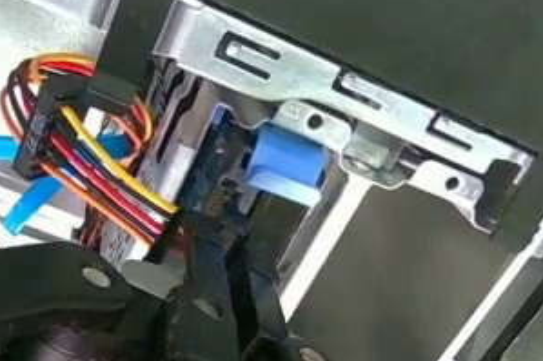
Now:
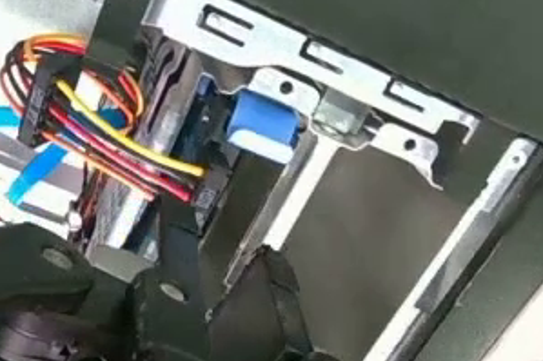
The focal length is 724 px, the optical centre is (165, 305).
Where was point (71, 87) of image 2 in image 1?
[78, 116]
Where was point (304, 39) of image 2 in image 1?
[337, 70]
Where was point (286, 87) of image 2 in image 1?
[314, 122]
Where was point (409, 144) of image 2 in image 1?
[451, 182]
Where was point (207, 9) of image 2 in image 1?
[228, 37]
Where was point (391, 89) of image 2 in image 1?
[435, 125]
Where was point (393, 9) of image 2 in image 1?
[440, 37]
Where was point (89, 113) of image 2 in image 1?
[94, 143]
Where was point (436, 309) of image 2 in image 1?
out of view
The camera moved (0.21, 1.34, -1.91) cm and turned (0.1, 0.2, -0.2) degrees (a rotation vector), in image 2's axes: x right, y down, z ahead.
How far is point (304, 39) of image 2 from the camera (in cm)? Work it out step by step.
Match in image 1: (337, 70)
Lens distortion: small
Corrected for the turn = (337, 70) rotated by (-0.1, -0.2, 0.2) degrees = (335, 72)
Parallax in y = 72 - 39 = 33 px
Pixels from centre = 72 - 305 = -233 px
Depth = (focal length * move down - pixels from centre * move ahead) / parallax = (724 * 1.34 - (-233) * (-1.91)) / 33 = (970.16 - 445.03) / 33 = 525.13 / 33 = 15.9 cm
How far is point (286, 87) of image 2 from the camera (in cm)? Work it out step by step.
Match in image 1: (314, 122)
Lens distortion: small
Corrected for the turn = (314, 122) rotated by (-0.1, -0.2, 0.2) degrees = (312, 124)
Parallax in y = 124 - 87 = 37 px
Pixels from centre = 124 - 305 = -181 px
Depth = (focal length * move down - pixels from centre * move ahead) / parallax = (724 * 1.34 - (-181) * (-1.91)) / 37 = (970.16 - 345.71) / 37 = 624.45 / 37 = 16.9 cm
